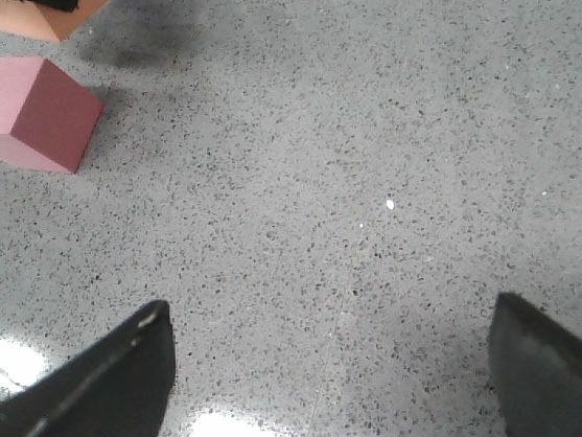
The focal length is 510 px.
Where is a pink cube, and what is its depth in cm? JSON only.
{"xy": [49, 115], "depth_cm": 35.1}
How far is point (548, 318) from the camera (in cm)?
10.1
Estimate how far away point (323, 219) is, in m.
0.310
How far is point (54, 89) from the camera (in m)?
0.352
